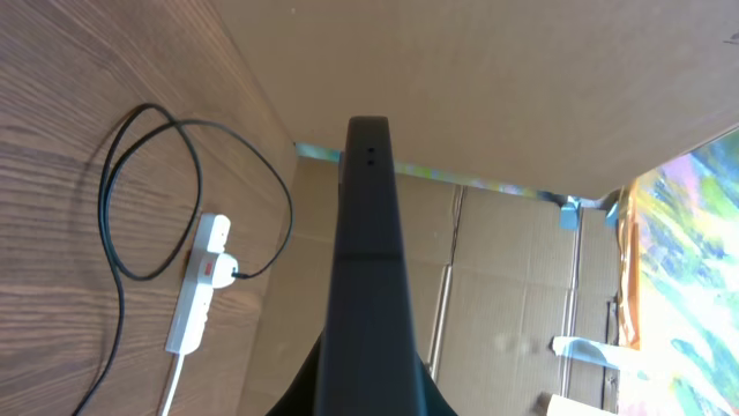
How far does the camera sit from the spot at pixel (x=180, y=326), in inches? Around 21.0 inches.
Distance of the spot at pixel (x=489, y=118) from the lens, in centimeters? Looks like 65.4 centimeters.
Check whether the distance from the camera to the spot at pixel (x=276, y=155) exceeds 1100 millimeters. no
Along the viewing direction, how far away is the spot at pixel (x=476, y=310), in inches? Depth: 35.9 inches.
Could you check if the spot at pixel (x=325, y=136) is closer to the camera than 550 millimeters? no
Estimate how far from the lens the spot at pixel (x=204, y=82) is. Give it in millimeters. I'd say 510 millimeters.
